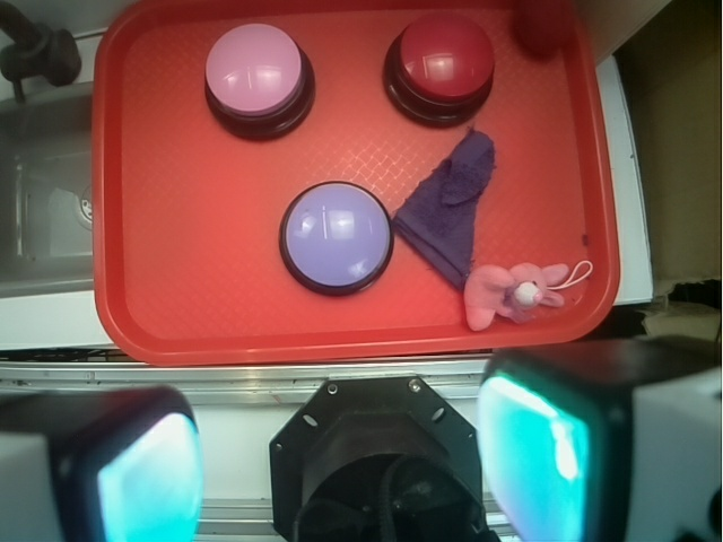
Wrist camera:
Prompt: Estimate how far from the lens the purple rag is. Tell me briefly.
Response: It's 282 mm away.

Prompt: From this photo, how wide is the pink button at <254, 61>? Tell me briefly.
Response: About 71 mm across.

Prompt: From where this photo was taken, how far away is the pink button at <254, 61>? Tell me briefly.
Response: Approximately 269 mm.

